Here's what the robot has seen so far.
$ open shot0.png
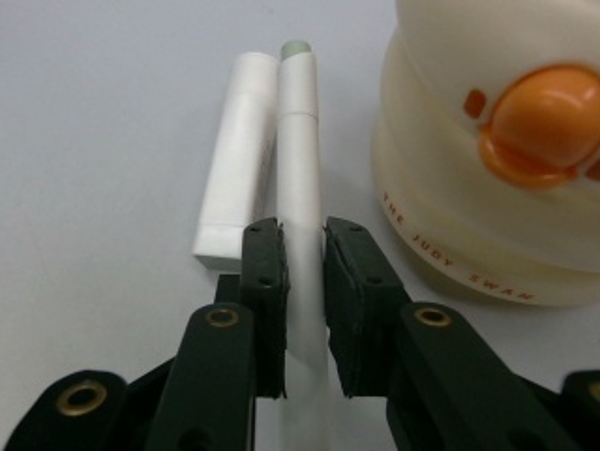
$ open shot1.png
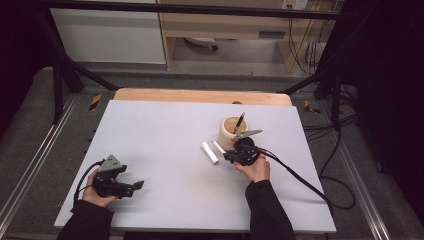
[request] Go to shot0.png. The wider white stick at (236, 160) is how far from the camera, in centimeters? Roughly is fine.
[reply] Roughly 15cm
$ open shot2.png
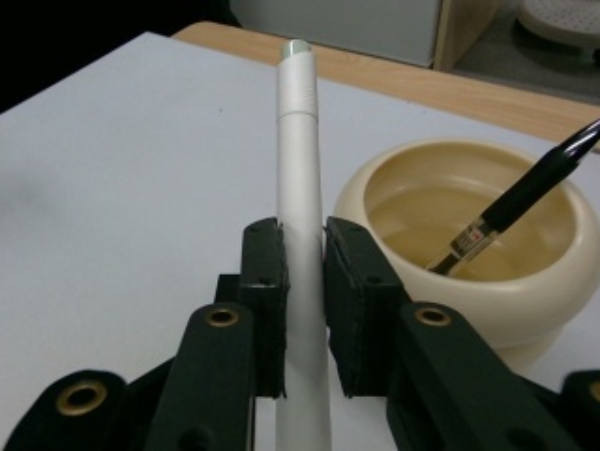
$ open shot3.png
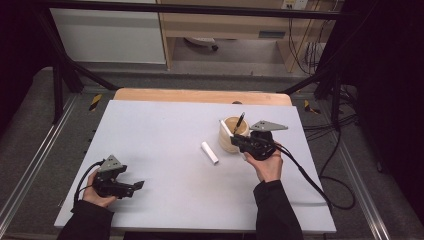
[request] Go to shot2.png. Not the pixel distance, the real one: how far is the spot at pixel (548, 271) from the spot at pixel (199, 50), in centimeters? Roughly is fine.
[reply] Roughly 49cm
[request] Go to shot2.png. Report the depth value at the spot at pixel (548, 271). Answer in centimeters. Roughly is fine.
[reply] Roughly 15cm
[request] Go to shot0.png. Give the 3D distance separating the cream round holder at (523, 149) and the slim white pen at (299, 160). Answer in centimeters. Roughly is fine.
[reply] Roughly 5cm
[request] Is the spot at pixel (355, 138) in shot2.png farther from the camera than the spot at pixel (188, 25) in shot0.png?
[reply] Yes
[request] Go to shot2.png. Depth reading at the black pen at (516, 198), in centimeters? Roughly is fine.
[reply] Roughly 16cm
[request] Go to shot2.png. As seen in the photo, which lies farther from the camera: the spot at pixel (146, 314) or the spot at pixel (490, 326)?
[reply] The spot at pixel (146, 314)
